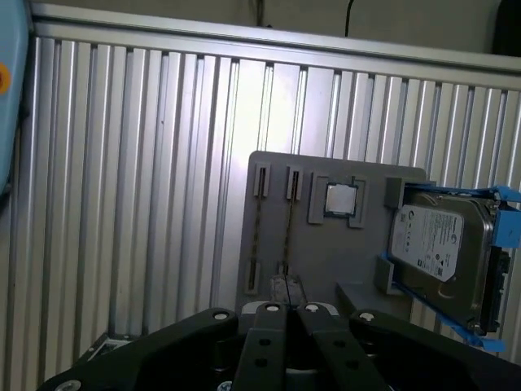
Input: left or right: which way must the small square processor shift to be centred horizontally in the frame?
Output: left
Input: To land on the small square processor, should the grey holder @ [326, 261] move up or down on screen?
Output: up
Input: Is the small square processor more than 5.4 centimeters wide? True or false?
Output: false
